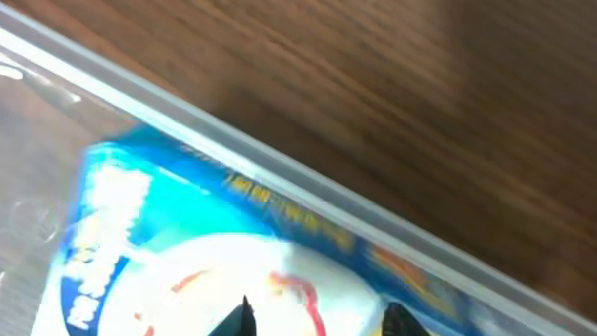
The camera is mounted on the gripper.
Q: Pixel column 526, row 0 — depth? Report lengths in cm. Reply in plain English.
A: Pixel column 526, row 0 is at a depth of 18.7 centimeters.
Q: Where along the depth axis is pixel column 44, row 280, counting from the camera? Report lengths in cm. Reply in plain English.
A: The image puts pixel column 44, row 280 at a depth of 17.6 centimeters.
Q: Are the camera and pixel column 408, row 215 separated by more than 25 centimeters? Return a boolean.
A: false
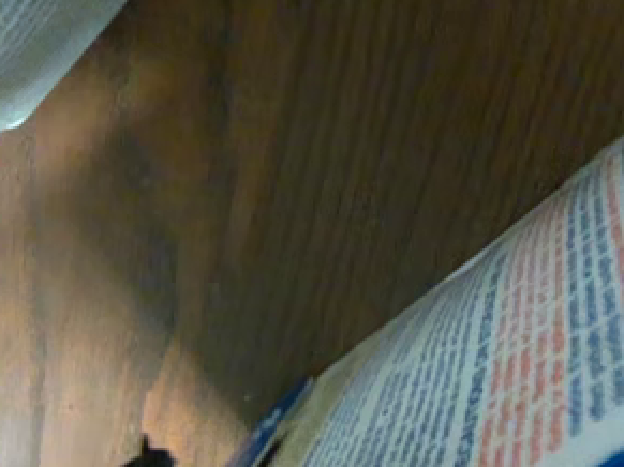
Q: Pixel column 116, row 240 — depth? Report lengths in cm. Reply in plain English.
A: Pixel column 116, row 240 is at a depth of 18.4 centimeters.
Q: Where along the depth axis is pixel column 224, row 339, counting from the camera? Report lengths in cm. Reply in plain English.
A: The image puts pixel column 224, row 339 at a depth of 18.6 centimeters.
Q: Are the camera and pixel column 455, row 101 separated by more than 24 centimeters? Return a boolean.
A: false
